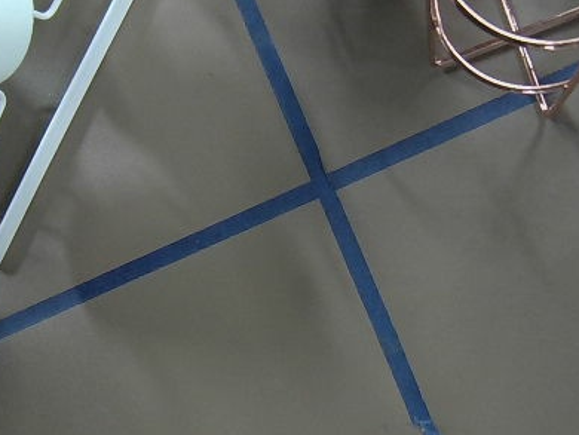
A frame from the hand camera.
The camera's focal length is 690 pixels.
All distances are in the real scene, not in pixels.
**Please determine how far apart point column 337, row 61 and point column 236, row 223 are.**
3.9 inches.

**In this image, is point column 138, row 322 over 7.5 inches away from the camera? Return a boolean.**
True

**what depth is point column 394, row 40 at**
14.1 inches.

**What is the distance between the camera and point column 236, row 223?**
14.5 inches.

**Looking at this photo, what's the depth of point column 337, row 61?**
14.3 inches.

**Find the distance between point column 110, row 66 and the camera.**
15.4 inches.

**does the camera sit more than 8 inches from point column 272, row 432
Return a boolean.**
True

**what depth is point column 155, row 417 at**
14.6 inches.

